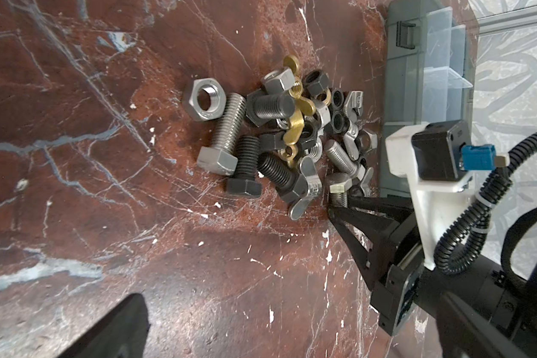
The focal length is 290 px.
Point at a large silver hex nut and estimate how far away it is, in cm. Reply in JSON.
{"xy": [208, 83], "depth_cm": 17.9}
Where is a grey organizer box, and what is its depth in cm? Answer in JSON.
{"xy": [436, 81], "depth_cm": 37.8}
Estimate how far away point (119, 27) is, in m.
0.153
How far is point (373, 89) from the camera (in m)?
0.349
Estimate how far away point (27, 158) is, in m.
0.129
